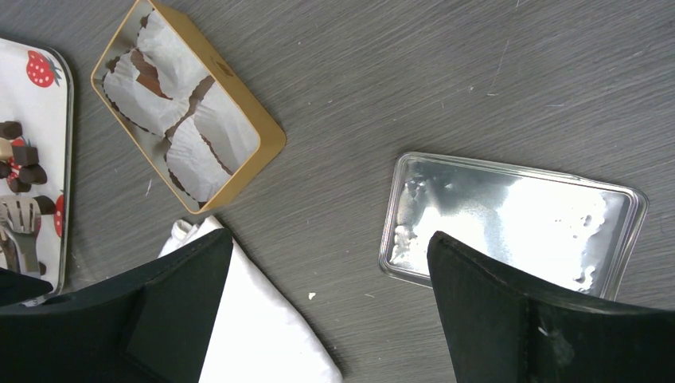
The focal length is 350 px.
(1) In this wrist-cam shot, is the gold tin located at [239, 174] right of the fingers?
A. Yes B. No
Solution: B
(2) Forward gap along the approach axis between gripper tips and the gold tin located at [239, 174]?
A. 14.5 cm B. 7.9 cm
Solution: A
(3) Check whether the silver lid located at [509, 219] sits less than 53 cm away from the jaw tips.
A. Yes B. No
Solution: A
